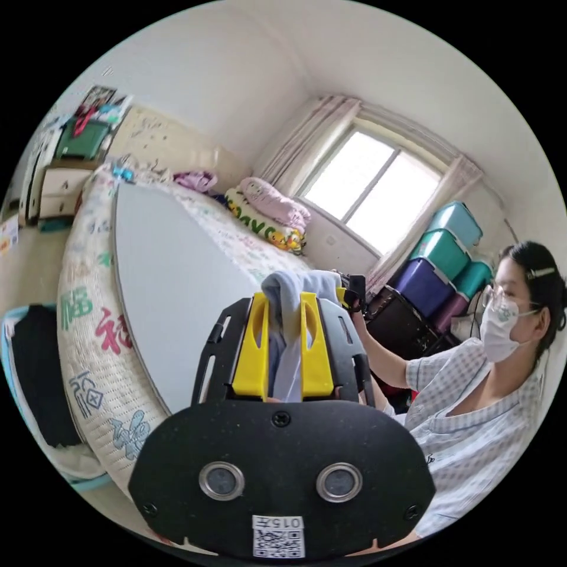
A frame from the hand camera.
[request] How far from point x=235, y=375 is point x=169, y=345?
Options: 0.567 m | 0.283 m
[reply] 0.283 m
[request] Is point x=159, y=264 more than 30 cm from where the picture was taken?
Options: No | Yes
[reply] Yes
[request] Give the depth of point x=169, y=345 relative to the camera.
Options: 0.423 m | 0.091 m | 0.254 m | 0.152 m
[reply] 0.254 m
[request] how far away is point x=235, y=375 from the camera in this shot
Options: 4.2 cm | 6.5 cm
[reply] 6.5 cm
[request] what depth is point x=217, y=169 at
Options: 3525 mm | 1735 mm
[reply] 1735 mm
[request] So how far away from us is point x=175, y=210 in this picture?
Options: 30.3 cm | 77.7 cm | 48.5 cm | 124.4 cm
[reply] 77.7 cm
